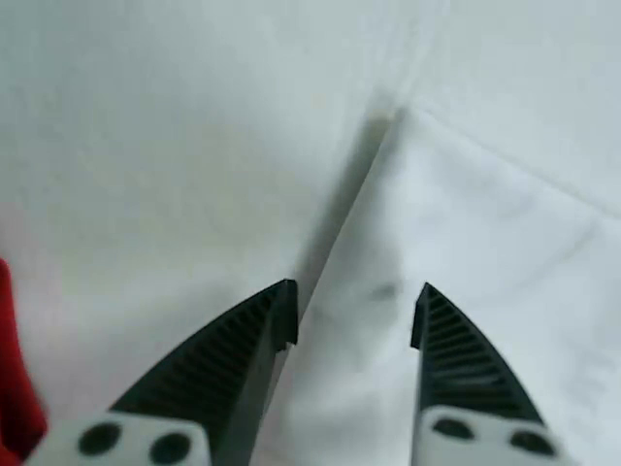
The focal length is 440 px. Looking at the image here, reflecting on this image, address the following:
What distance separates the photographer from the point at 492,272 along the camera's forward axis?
0.152m

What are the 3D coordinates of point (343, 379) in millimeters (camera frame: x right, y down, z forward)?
(8, 49, 146)

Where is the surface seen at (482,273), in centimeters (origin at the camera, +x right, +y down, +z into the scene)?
(5.6, 1.4, 15.2)

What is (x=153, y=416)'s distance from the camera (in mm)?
79

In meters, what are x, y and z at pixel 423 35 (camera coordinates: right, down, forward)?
(0.035, -0.067, 0.150)

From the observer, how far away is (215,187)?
0.459 ft

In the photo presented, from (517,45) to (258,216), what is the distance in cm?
11.0

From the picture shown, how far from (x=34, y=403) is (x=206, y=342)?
0.074m

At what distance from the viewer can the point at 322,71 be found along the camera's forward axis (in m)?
0.144

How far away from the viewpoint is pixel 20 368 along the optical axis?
132 mm

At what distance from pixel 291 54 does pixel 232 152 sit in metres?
0.037

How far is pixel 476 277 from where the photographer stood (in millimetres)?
151

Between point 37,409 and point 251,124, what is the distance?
110mm

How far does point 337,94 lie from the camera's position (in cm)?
14.5

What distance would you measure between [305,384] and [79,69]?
120 mm

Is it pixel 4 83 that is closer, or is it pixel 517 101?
pixel 4 83

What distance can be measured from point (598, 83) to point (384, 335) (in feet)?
0.403

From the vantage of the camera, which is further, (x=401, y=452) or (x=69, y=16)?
(x=401, y=452)

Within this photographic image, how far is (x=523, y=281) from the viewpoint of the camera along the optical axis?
15.5 cm

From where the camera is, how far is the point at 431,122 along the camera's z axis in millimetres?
151
